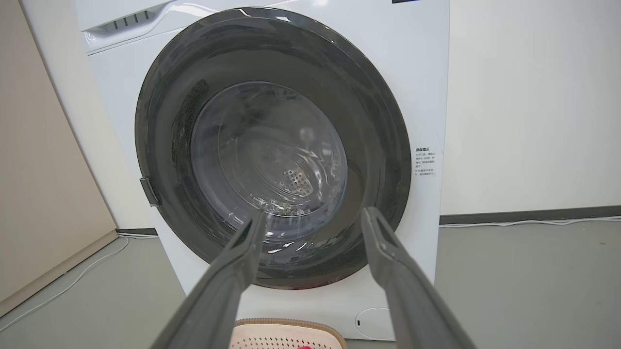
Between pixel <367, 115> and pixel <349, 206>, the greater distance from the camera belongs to pixel <349, 206>.
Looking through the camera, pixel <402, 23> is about 11.1 in away.
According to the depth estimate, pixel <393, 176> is 13.3 in from the camera.
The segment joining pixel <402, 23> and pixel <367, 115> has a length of 4.5 in.
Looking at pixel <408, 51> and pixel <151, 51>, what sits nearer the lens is pixel <408, 51>.
